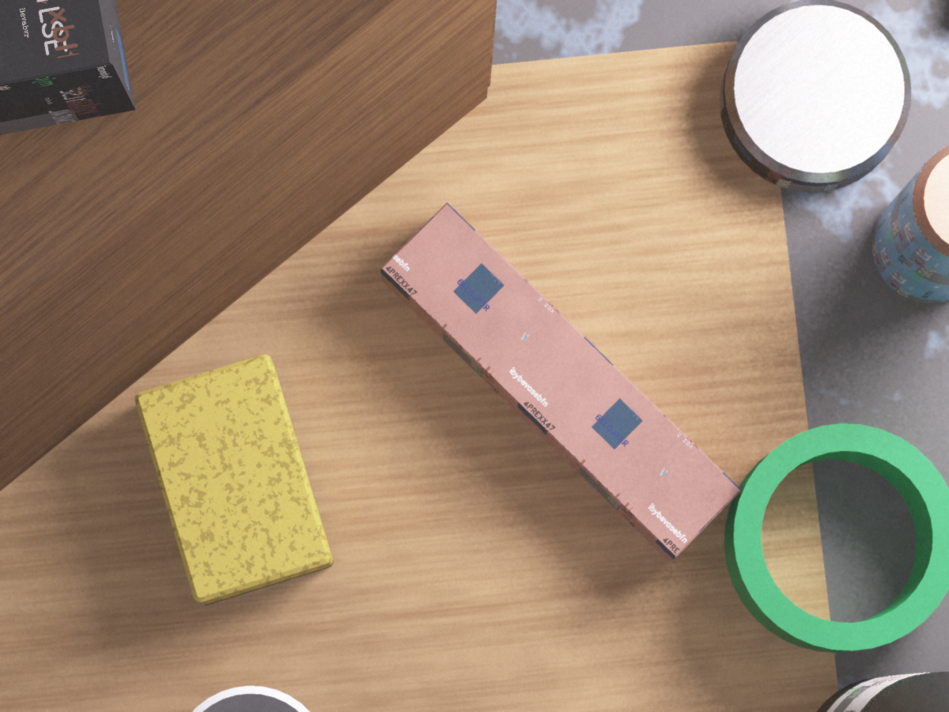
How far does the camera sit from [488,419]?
1432 millimetres

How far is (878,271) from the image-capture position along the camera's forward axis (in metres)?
1.442

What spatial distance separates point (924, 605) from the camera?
1376mm

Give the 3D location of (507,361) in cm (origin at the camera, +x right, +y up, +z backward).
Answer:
(1.5, -0.2, -139.6)

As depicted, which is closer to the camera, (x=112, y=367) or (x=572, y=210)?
(x=112, y=367)

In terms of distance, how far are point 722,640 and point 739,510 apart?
0.242 ft

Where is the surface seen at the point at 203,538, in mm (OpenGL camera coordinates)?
(-120, -81, -1385)

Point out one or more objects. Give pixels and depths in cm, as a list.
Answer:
- box (558, 382): 139.5 cm

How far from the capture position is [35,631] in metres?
1.419

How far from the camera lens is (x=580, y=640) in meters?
1.421

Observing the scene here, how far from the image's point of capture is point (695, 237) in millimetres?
1443

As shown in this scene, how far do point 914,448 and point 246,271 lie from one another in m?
0.306

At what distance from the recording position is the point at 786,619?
1.375 metres

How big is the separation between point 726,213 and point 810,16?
0.099 metres

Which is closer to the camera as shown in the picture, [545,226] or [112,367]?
[112,367]

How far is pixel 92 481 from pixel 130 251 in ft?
0.924

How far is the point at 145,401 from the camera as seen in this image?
1392 mm
